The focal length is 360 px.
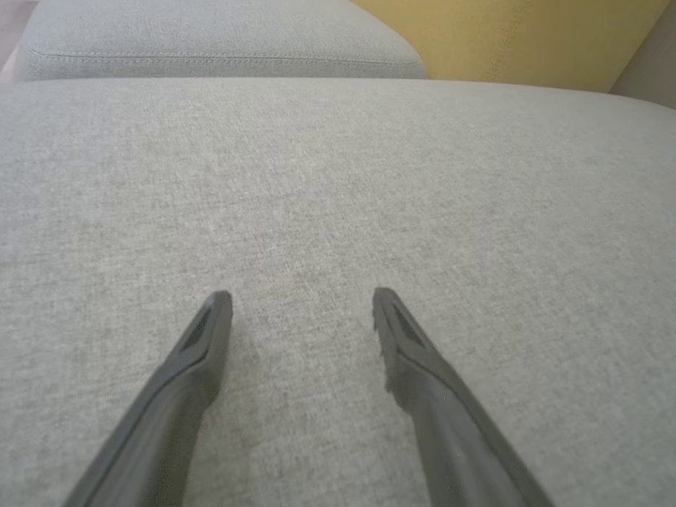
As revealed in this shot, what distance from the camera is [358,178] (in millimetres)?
173

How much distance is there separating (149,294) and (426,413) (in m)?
0.085

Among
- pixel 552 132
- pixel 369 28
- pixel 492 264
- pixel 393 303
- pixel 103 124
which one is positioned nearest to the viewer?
pixel 393 303

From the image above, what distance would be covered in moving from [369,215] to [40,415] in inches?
5.02

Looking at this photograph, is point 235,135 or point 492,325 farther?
point 235,135

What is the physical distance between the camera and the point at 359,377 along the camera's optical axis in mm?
102

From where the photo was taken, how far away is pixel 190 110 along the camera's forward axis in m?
0.200

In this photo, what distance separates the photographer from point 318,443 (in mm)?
87

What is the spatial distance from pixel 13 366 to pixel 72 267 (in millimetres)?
35

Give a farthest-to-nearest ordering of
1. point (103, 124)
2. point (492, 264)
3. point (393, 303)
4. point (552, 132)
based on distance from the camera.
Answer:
point (552, 132) > point (103, 124) > point (492, 264) > point (393, 303)

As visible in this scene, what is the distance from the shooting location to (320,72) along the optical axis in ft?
1.539

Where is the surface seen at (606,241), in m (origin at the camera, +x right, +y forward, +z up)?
(0.125, 0.177, 0.005)

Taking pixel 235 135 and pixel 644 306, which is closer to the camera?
pixel 644 306

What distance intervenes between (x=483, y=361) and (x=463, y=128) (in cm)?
17.5

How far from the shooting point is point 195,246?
0.122 metres

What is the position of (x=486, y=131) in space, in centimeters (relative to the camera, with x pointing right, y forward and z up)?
(9.6, 24.6, 7.9)

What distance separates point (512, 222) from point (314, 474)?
5.51 inches

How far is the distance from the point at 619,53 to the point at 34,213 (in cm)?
78.2

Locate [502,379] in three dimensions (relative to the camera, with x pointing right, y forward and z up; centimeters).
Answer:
(5.0, 11.2, -3.9)

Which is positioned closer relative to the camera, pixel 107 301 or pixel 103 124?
pixel 107 301

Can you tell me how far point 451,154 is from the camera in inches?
8.27

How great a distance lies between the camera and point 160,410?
6.2cm

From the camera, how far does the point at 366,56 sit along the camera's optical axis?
19.70 inches
